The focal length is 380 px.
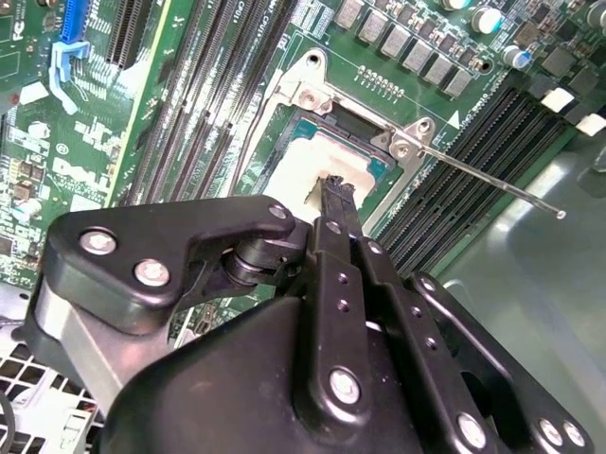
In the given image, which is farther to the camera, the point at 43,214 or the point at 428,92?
the point at 43,214

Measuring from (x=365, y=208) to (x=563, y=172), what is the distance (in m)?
0.093

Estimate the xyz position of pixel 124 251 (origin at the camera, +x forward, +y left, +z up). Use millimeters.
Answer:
(71, 34, -5)

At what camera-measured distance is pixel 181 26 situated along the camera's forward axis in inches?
5.24

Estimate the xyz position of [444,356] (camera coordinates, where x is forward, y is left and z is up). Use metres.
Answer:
(0.082, -0.031, -0.029)

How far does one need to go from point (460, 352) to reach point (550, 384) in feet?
0.207

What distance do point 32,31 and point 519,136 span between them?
18.8cm

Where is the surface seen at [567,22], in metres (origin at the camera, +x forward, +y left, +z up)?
(0.142, -0.101, 0.078)

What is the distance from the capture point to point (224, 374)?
2.42 inches

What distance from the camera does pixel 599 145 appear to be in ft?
0.525

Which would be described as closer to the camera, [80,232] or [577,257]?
[80,232]

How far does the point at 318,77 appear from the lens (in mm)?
150

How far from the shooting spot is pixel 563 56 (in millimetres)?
144

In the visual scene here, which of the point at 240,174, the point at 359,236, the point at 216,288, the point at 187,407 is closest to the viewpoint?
the point at 187,407

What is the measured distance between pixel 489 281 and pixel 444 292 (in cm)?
7.9

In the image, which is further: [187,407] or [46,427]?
[46,427]

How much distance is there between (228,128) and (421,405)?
13.1 cm

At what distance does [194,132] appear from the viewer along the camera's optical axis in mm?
162

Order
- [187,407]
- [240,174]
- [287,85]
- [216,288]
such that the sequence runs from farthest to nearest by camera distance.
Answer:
[240,174] > [287,85] > [216,288] > [187,407]

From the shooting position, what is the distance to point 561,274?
0.500ft

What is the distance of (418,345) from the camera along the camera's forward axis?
0.081 metres

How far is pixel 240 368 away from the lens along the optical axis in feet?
0.209

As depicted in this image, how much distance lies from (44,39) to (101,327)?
112mm
